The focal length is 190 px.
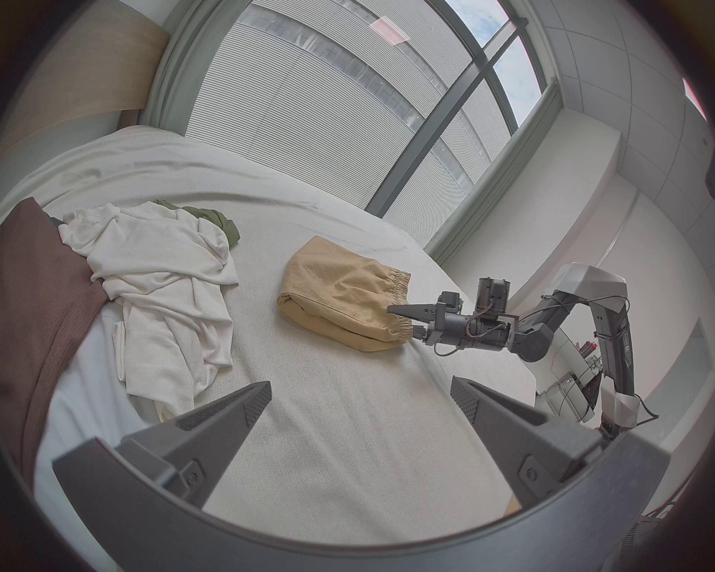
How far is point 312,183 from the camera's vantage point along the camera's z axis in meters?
1.15

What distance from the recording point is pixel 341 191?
4.206 ft

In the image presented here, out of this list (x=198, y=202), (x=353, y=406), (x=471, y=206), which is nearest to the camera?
(x=353, y=406)

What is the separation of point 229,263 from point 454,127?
5.599 feet

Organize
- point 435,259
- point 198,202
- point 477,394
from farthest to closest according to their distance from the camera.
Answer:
1. point 435,259
2. point 198,202
3. point 477,394

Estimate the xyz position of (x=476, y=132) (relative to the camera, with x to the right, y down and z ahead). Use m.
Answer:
(0.985, -1.268, 1.148)

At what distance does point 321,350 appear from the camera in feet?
0.84

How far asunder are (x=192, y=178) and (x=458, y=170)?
1.79 m

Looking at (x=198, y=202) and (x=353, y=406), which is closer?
(x=353, y=406)

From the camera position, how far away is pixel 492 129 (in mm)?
1156

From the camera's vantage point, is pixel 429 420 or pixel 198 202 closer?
pixel 429 420

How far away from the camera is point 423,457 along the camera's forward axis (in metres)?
0.20

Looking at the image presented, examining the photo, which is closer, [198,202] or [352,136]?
[198,202]

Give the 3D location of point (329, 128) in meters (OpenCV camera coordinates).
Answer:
(-0.164, -0.949, 0.948)

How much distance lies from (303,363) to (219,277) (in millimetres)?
152

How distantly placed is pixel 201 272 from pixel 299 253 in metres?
0.19

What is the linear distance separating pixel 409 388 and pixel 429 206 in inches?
63.49

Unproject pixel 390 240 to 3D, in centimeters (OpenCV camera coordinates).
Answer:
(17.6, -24.1, 98.3)

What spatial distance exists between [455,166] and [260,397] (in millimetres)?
1852

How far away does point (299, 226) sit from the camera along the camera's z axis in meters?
0.49

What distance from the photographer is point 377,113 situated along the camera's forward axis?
97.7cm

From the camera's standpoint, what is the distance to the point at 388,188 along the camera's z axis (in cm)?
134.1

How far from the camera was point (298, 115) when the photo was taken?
831 millimetres
